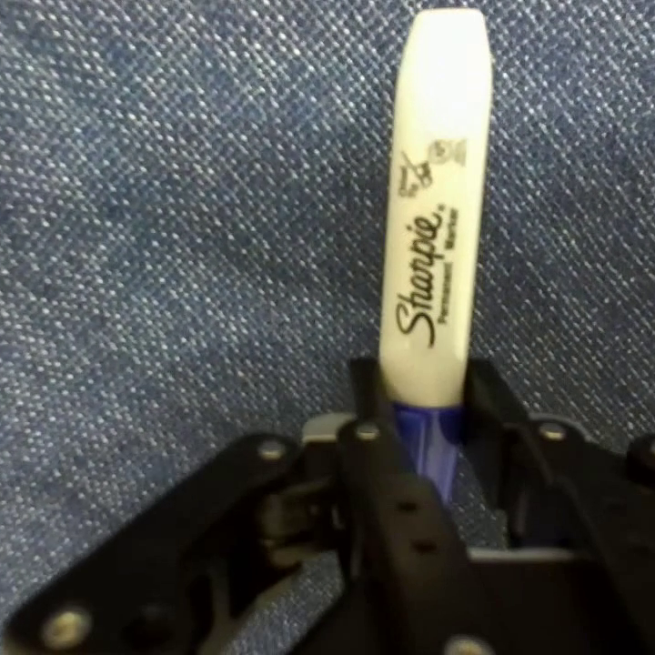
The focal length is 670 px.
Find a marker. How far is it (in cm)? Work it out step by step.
Position in the image: (443, 75)
Edge pixels: (386, 249), (476, 255)
Span in pixels = √((476 − 386)² + (255 − 249)²) = 90 px
True span ≈ 2.0 cm
Depth = focal length × true span ÷ span in pixels = 670 × 2.0 ÷ 90 = 14.9 cm
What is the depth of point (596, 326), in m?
0.211
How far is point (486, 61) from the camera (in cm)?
14.0
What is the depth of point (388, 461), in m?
0.117
